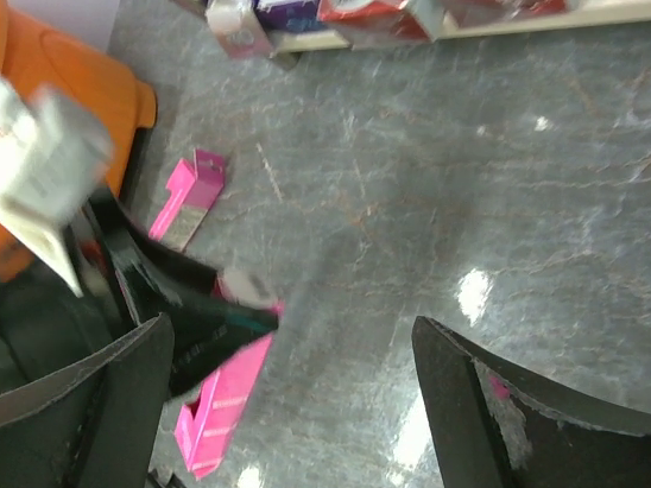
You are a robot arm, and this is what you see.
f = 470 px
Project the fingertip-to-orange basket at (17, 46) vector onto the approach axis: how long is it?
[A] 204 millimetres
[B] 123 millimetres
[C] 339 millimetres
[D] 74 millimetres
C
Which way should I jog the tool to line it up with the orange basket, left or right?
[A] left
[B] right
A
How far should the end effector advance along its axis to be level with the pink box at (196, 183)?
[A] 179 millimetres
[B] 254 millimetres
B
